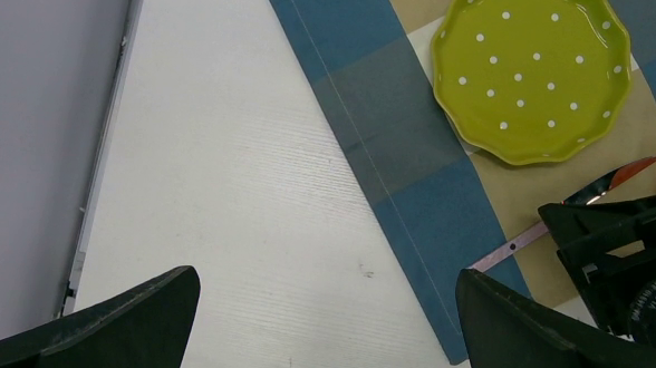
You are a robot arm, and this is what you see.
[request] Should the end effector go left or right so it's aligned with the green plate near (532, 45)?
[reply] For the green plate, it's right.
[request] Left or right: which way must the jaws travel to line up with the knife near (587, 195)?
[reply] Right, as far as I can tell.
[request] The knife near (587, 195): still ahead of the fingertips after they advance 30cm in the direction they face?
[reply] no
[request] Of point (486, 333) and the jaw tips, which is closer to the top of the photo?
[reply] The jaw tips are closer to the top edge than point (486, 333).
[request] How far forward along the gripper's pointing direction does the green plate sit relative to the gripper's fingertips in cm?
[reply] 33.0cm in the pointing direction.
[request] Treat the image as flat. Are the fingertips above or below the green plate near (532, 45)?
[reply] In the image, the fingertips are below the green plate near (532, 45).
